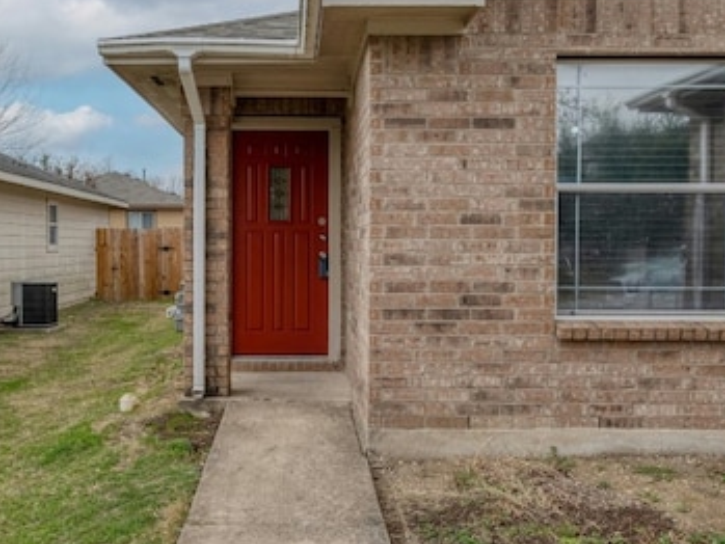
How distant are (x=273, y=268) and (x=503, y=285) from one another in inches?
113

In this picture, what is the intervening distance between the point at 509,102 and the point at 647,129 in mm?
897

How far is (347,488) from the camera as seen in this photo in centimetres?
399

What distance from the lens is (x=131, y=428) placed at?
523 cm

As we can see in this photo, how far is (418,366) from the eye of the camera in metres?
4.62

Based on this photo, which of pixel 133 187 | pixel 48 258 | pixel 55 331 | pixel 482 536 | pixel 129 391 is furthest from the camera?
pixel 133 187

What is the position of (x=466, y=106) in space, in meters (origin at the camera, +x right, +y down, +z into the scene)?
(0.62, -1.02, 4.58)

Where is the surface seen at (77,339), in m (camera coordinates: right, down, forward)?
(-4.40, 1.04, 10.94)

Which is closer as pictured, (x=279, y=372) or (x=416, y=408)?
(x=416, y=408)

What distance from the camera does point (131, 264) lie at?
57.6 feet

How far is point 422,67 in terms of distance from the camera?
455 centimetres

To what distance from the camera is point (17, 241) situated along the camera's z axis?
13.5 metres

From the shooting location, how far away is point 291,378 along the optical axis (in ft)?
21.5

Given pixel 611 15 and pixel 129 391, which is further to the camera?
pixel 129 391

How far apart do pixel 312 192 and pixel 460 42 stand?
2.66m

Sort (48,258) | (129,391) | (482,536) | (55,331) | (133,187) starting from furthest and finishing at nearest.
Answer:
(133,187) > (48,258) > (55,331) > (129,391) > (482,536)

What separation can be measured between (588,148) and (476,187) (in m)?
0.76

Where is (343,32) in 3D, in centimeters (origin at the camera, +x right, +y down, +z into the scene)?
(-13, -157, 479)

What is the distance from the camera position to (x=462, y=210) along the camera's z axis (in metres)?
4.60

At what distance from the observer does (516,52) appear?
181 inches

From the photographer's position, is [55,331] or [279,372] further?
[55,331]

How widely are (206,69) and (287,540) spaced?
367 centimetres

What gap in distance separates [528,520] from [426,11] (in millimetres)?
2805
